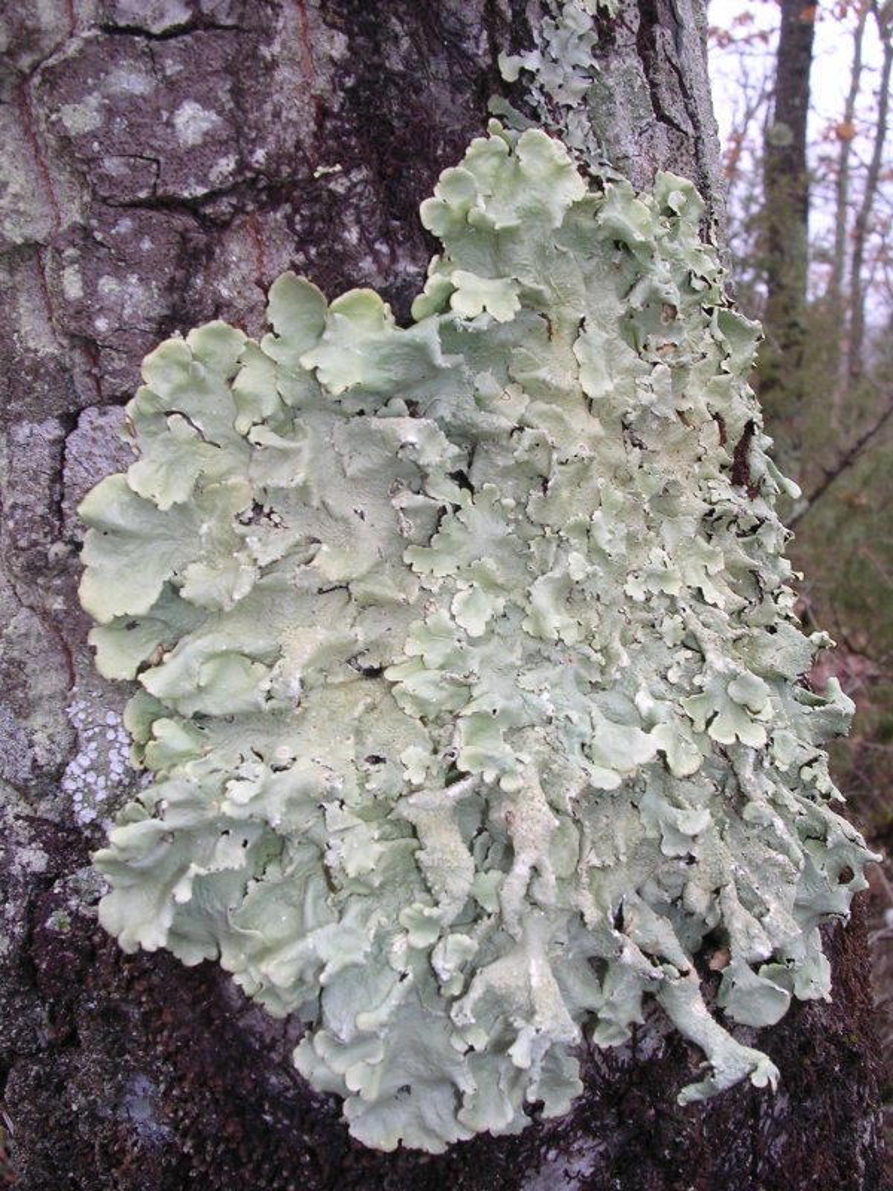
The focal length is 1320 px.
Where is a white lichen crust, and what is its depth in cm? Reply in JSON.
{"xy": [477, 661], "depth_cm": 26.8}
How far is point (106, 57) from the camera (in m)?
0.257
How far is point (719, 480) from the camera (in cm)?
30.2
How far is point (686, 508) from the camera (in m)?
0.296
